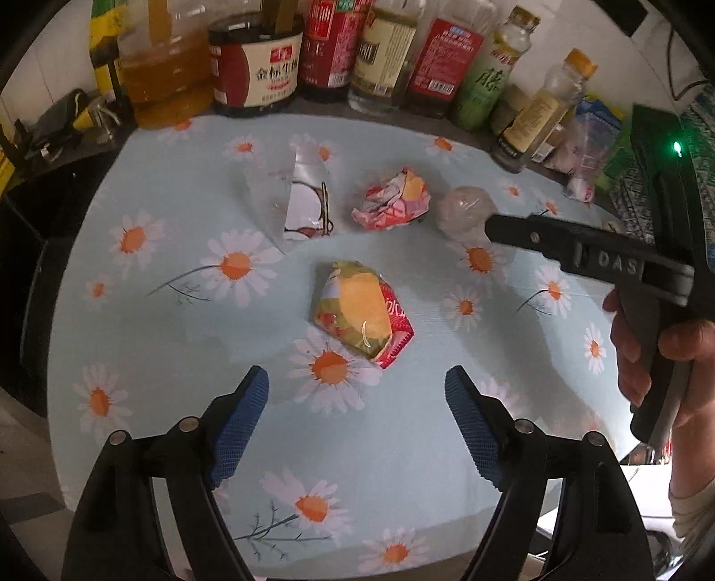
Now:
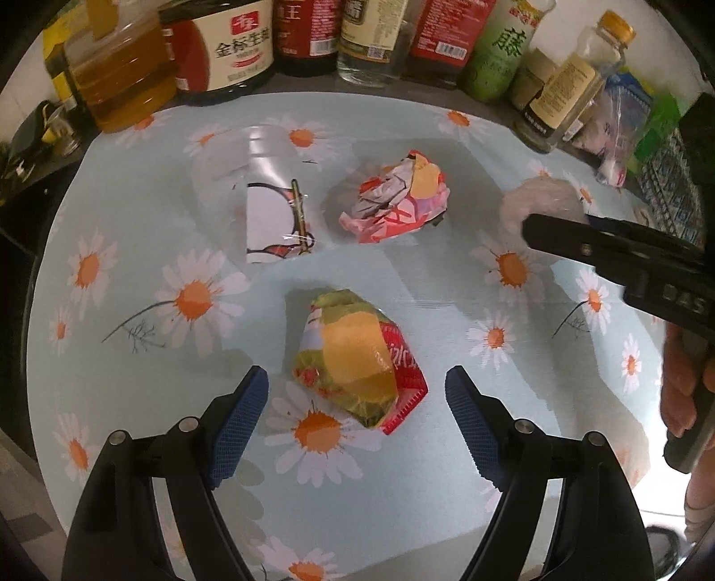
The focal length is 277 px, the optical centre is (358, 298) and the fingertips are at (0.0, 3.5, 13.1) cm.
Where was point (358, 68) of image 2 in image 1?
[365, 98]
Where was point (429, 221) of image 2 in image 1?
[415, 218]
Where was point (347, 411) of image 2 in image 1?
[354, 348]
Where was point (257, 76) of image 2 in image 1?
[284, 99]
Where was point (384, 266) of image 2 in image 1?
[383, 248]
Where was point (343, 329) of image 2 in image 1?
[355, 284]
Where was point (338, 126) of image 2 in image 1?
[347, 146]
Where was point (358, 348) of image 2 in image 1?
[364, 299]
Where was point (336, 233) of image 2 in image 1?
[348, 224]
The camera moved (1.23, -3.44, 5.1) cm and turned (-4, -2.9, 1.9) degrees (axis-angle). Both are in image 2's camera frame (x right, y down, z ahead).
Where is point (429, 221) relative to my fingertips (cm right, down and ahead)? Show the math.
Match in image 1: (415, 218)
Lens distortion: small
With the camera's turn undone = (415, 218) rotated by (4, 2.9, -1.9) degrees = (428, 193)
Disparity in y = 193 − 221 = -28 px
Pixels from centre = 193 − 298 = -105 px
Depth = (focal length × move down − pixels from centre × move ahead) ÷ disparity = (277 × (-3.44) − (-105) × 5.1) ÷ (-28) = (-952.88 − (-535.5)) ÷ (-28) = -417.38 ÷ (-28) = 14.9 cm
Right of the camera ≈ 4.0 cm
Down from the camera ≈ -4.4 cm
Offset = (right, down, depth) − fingertips = (4.0, -4.4, 14.9) − (0.0, 3.5, 13.1) = (4.0, -7.9, 1.8) cm
Between the fingers? no
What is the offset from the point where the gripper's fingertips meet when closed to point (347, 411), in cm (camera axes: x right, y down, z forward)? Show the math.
Match in image 1: (354, 348)
Lens distortion: too large to triangulate
Depth ≈ 12.3 cm
Right of the camera ≈ -0.5 cm
Down from the camera ≈ 5.3 cm
Offset = (right, down, depth) − fingertips = (-0.5, 5.3, 12.3) − (0.0, 3.5, 13.1) = (-0.5, 1.8, -0.8) cm
Between the fingers? maybe
